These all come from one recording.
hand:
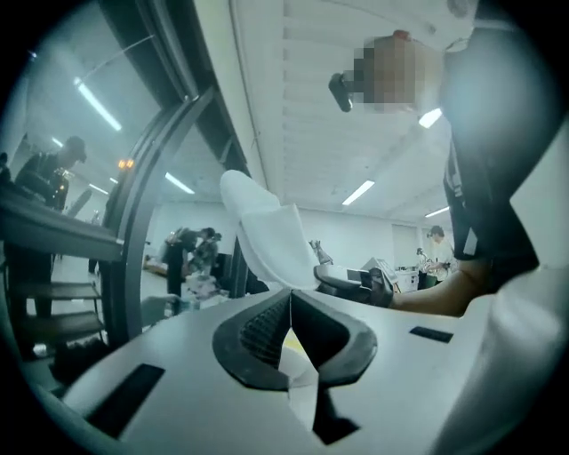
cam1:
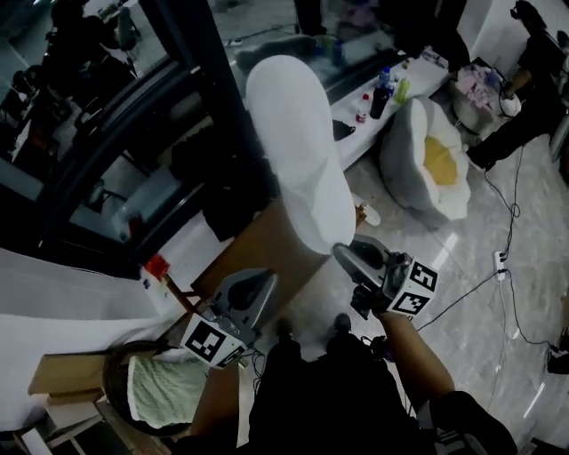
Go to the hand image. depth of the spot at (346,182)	2.82 m
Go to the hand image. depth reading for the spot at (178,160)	2.38 m
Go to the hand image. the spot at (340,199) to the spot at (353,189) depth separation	0.56 m
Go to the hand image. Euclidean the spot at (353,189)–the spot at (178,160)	4.19 m
